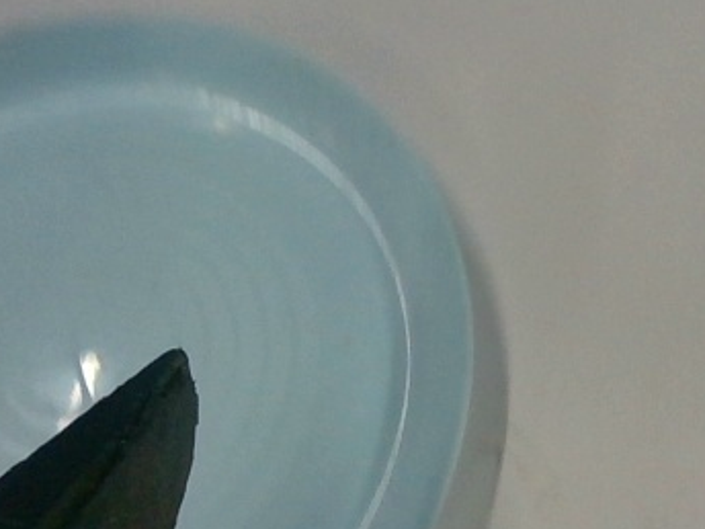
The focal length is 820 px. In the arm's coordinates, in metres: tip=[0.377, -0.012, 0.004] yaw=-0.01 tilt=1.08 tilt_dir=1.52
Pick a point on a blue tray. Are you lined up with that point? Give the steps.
Blue tray: pixel (103, 327)
Spot straight below the gripper: (473, 520)
Gap right in the picture: about -0.089 m
Gap up in the picture: about 0.042 m
Picture right, in the arm's axes = (cos(yaw), sin(yaw)) = (cos(-0.01), sin(-0.01)) = (1.000, -0.010)
Picture up, in the arm's axes = (-sin(yaw), cos(yaw)) = (0.010, 1.000)
Move = gap right * picture right + gap up * picture up = -0.089 * (1.000, -0.010) + 0.042 * (0.010, 1.000) = (-0.089, 0.043) m
New position = tip + move = (0.377, -0.012) + (-0.089, 0.043) = (0.288, 0.031) m
Distance to move = sqrt((-0.089)^2 + 0.043^2) = 0.099 m
Lined up (within 0.02 m)? 0.099 >= 0.02, so no
